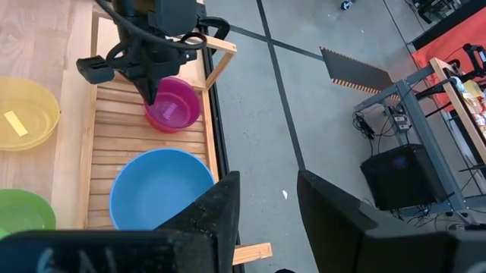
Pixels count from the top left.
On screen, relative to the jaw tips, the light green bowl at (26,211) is lower.
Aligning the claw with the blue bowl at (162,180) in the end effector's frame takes 14.7 cm to the left and 15.5 cm down.
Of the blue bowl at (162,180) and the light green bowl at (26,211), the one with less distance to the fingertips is the blue bowl.
